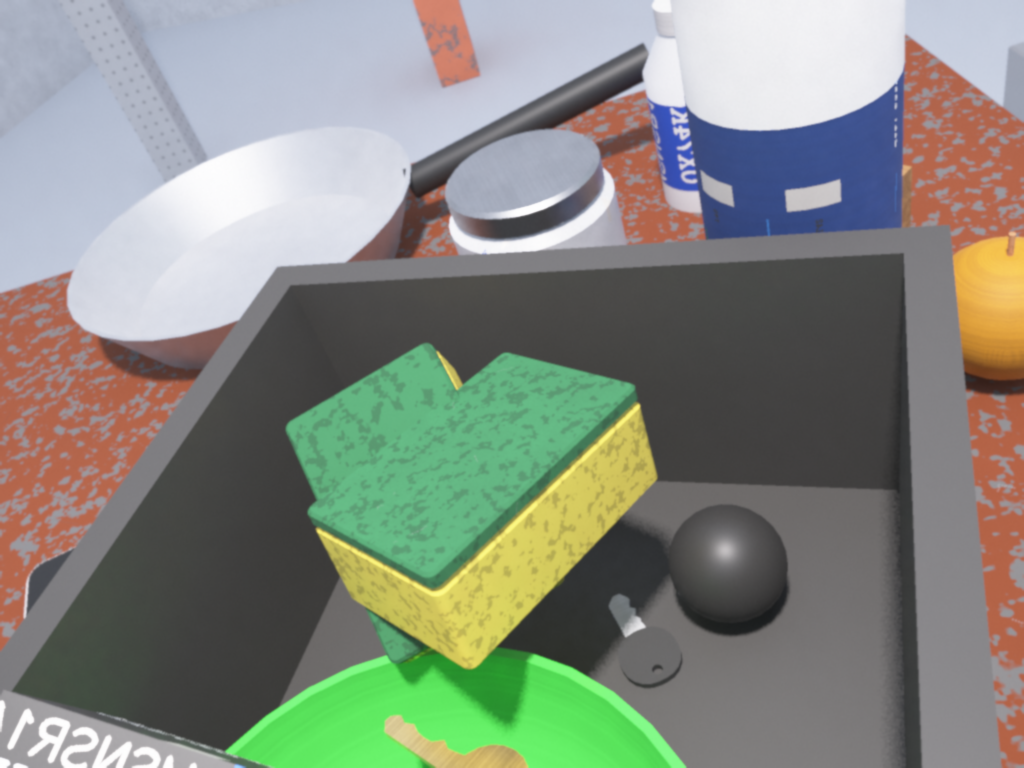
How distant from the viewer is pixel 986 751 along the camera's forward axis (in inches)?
6.92

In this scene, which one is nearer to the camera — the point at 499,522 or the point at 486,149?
the point at 499,522

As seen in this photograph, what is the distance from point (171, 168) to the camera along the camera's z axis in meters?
2.598

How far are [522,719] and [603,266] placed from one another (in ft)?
0.516

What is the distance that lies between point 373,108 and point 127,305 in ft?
7.059

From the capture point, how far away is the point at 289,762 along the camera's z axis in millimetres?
299

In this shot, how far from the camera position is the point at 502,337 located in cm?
36.3

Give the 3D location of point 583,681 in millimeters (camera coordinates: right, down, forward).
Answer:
(22, 90, 274)

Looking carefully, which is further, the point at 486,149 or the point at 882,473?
the point at 486,149

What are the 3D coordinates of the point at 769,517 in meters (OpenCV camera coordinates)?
(0.105, 0.054, 0.370)

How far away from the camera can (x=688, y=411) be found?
1.195 ft

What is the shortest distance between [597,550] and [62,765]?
0.231m

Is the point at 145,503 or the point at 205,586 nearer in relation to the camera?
the point at 145,503

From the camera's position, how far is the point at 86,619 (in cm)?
27.8

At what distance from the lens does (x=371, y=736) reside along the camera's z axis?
1.007 feet

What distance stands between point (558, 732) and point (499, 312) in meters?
0.154

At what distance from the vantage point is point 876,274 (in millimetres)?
296

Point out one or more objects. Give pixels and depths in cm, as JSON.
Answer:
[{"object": "ball", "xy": [728, 563], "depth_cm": 31.5}, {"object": "key", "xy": [644, 648], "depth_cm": 33.9}]
